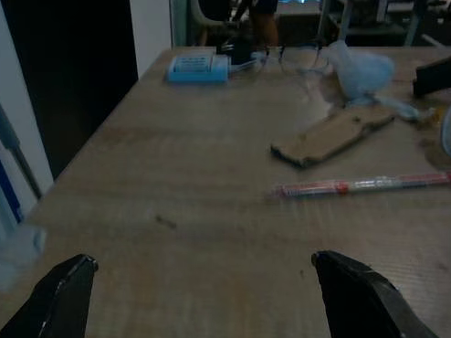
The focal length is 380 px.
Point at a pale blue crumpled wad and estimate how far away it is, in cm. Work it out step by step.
Location: (364, 70)
Opposite edges: (347, 98), (365, 51)
Size in the image = √((365 - 347)² + (98 - 51)²) = 50 px
True size ≈ 5.8 cm
Depth = focal length · true size / size in the image = 380 · 5.8 / 50 = 44.1 cm
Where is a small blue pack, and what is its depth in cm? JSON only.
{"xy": [194, 65], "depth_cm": 52.1}
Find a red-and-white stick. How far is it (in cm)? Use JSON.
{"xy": [368, 184], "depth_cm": 28.5}
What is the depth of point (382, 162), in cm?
31.8
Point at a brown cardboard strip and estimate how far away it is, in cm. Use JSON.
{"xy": [331, 137], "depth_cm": 34.8}
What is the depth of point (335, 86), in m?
0.474
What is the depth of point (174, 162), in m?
0.342
